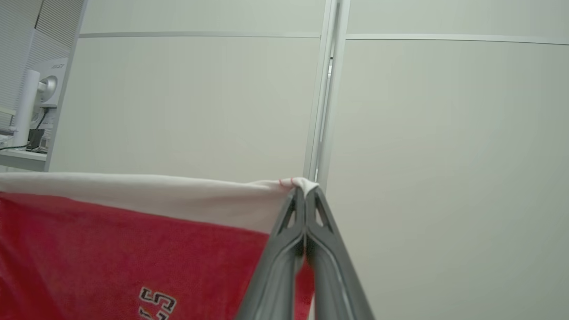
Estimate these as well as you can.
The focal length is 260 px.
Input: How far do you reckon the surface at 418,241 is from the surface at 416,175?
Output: 16.5 centimeters
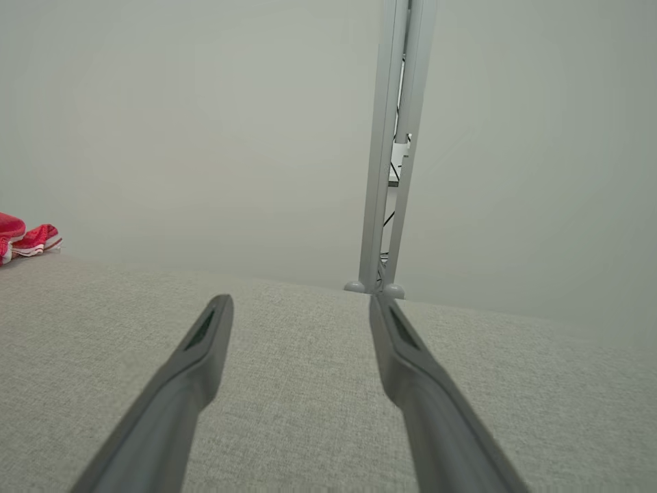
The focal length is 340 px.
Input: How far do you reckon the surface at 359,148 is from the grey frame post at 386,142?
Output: 4.1 centimeters
